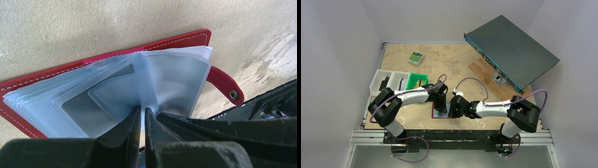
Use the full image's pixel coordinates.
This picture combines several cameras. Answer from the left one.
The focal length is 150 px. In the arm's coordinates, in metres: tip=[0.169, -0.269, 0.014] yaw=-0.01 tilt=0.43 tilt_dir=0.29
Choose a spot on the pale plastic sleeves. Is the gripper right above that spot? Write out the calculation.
Pale plastic sleeves: at (168, 80)
Going straight down, the gripper lands at: (142, 109)
Offset right in the image ≈ 0.026 m
Offset up in the image ≈ 0.029 m
Image right, in the arm's axes = (cos(yaw), sin(yaw)) = (cos(-0.01), sin(-0.01)) = (1.000, -0.010)
Image up, in the arm's axes = (-sin(yaw), cos(yaw)) = (0.010, 1.000)
Move = offset right × image right + offset up × image up = 0.026 × (1.000, -0.010) + 0.029 × (0.010, 1.000) = (0.026, 0.029) m
Target = tip + move = (0.169, -0.269) + (0.026, 0.029) = (0.195, -0.240) m
Length of the move = √(0.026² + 0.029²) = 0.039 m
Lined up (within 0.02 m)? 0.039 ≥ 0.02, so no
